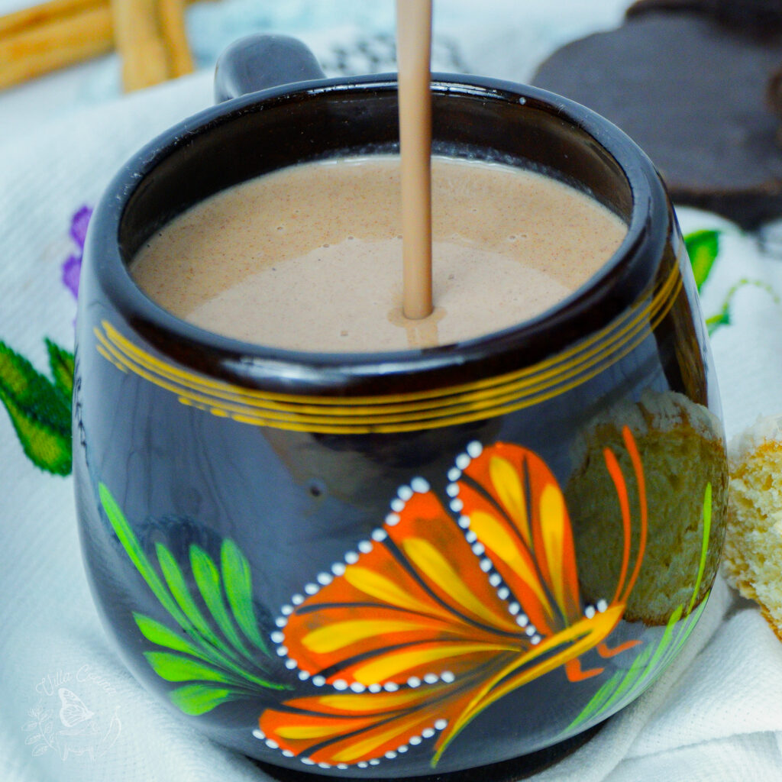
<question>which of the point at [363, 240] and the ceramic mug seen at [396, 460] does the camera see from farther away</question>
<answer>The farther one is the point at [363, 240].</answer>
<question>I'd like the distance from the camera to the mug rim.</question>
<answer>Around 23.2 cm.</answer>
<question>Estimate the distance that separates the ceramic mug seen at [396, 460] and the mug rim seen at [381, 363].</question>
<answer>~1.4 cm</answer>
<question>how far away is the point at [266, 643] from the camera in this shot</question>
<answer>The depth is 25.5 cm.</answer>
